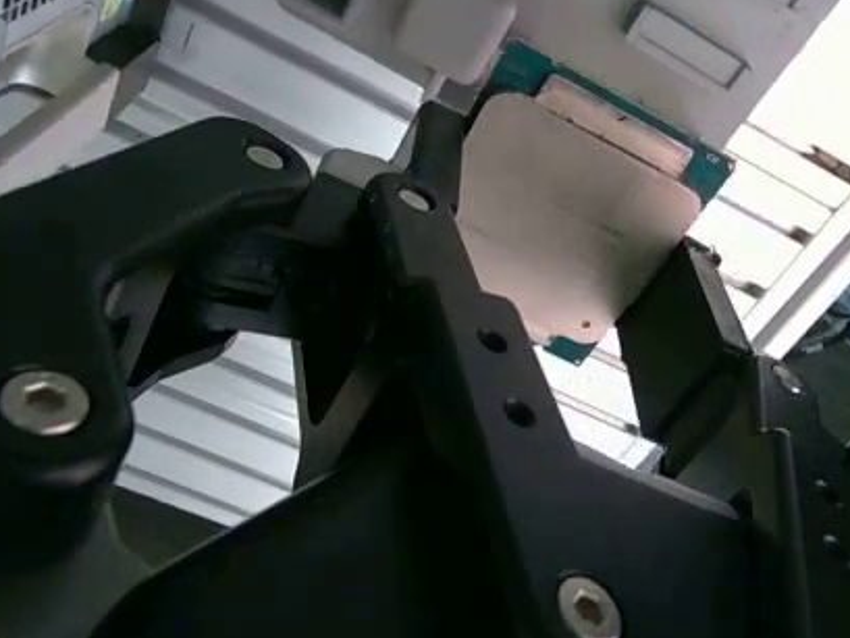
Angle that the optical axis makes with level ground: 52°
